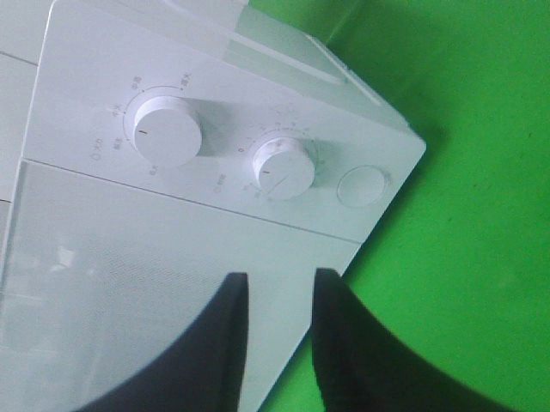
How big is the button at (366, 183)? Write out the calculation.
True size ≈ 3.5 cm
Endpoints: (339, 201), (383, 173)
Size in pixels = √((383 − 339)² + (201 − 173)²) = 52 px
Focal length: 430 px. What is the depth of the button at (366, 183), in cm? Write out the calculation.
Distance from the camera = focal length × true size / size in pixels = 430 × 3.5 / 52 = 28.9 cm
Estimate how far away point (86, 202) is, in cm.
26.7
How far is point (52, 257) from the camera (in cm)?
28.5
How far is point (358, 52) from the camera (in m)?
0.464
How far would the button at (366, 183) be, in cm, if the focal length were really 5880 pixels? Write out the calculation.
Distance from the camera = focal length × true size / size in pixels = 5880 × 3.5 / 52 = 395.8 cm
